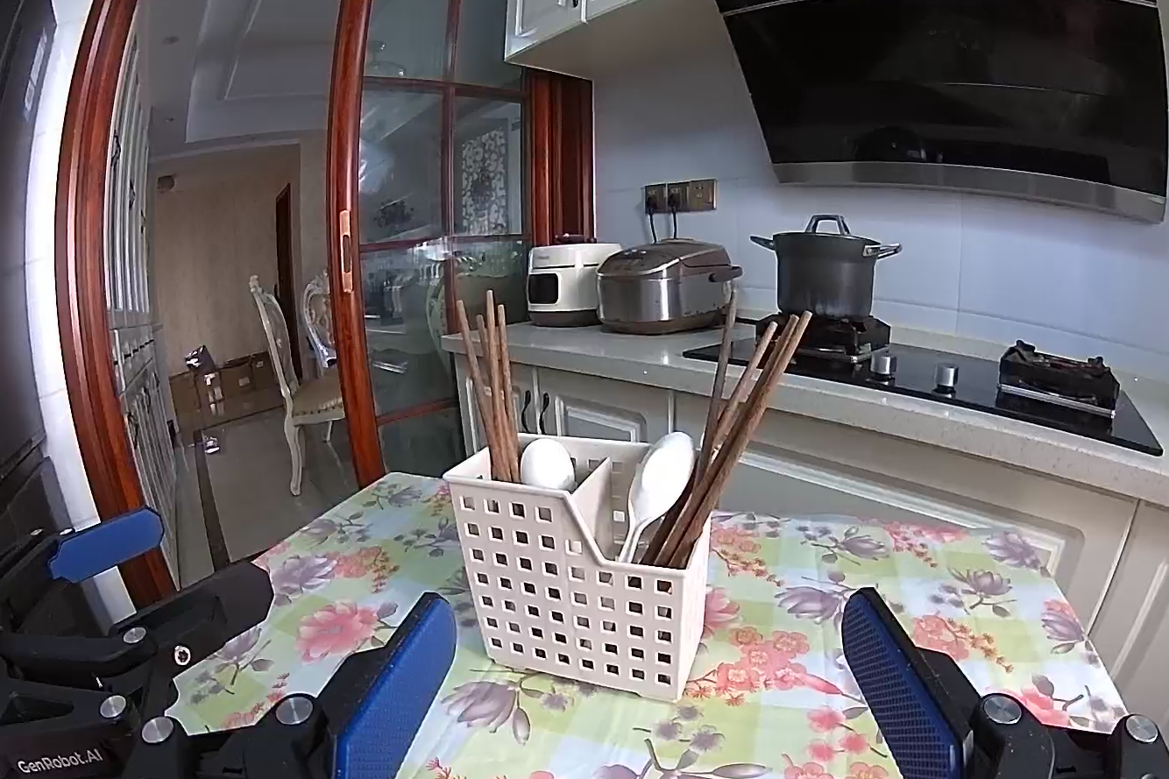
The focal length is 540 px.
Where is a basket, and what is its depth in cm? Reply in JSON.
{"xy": [556, 607], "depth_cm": 31.6}
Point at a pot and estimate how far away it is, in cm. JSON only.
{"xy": [824, 272], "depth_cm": 88.8}
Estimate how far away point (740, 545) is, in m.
0.518
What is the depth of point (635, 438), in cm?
101.8
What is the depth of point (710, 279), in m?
1.223
